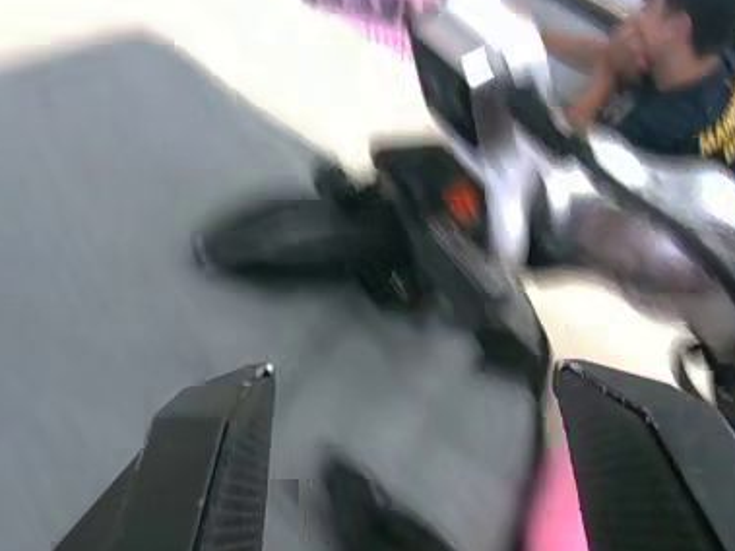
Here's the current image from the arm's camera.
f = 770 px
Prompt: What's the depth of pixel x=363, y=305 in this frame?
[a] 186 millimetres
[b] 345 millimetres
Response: b

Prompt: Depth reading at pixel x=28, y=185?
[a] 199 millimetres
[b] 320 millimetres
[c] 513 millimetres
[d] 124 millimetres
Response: b

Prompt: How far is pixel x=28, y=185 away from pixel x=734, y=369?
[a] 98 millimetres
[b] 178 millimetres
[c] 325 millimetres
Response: c

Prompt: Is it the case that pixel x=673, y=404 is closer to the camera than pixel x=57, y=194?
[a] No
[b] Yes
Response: b

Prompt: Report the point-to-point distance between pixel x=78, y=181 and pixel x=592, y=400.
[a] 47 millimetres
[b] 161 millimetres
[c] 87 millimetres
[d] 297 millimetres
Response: d

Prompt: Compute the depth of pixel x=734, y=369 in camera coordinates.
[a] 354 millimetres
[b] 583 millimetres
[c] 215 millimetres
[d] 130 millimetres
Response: a

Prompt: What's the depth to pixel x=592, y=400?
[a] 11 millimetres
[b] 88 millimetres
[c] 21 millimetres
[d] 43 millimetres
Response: b

